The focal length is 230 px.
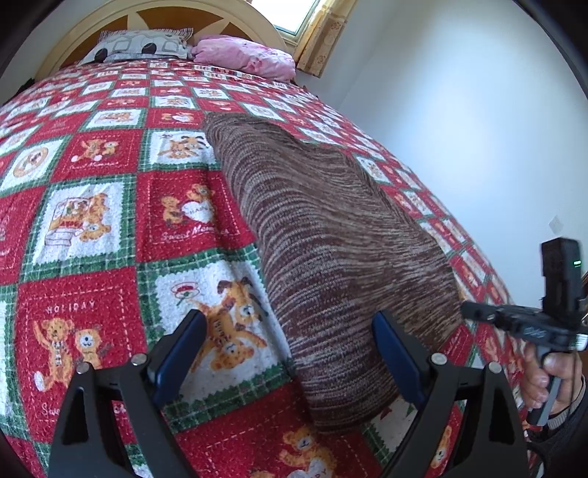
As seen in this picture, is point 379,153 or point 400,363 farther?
point 379,153

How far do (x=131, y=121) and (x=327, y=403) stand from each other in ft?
1.183

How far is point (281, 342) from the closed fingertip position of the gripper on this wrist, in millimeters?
22

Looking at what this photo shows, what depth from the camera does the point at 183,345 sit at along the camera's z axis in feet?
0.269

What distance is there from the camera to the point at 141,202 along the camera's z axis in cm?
15.0

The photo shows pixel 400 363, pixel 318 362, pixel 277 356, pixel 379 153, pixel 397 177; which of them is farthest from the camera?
pixel 379 153

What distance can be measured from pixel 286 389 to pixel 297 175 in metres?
0.153

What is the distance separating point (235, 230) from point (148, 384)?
134 mm

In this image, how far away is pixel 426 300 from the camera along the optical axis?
155 millimetres

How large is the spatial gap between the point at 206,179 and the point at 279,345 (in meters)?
0.161

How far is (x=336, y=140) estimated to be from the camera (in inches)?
18.59

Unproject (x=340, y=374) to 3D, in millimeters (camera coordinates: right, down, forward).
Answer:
(25, 59, 94)

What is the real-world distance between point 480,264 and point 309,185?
1.622 feet

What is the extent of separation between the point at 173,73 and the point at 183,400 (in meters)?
0.811

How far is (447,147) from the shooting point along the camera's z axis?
3.722 feet

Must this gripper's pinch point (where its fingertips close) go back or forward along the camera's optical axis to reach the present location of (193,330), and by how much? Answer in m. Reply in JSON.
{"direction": "back", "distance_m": 0.037}

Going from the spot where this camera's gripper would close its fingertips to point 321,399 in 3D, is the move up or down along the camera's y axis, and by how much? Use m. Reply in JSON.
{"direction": "down", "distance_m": 0.039}

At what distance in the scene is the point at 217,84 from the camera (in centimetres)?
48.4

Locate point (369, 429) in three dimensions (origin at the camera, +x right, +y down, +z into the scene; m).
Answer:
(0.050, 0.109, 0.098)

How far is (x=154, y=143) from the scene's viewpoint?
7.96 inches

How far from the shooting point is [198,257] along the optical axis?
144 millimetres

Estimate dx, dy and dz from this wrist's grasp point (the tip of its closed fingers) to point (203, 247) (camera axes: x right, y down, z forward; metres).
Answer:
(-0.058, -0.037, 0.019)

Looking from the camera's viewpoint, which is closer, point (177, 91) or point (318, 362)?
point (318, 362)

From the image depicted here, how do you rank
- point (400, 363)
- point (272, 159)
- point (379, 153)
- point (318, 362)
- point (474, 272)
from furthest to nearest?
point (379, 153) > point (474, 272) > point (272, 159) > point (318, 362) > point (400, 363)

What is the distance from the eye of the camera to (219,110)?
1.125ft

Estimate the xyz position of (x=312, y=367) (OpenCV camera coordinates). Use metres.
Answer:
(0.013, 0.058, 0.099)

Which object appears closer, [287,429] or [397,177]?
[287,429]
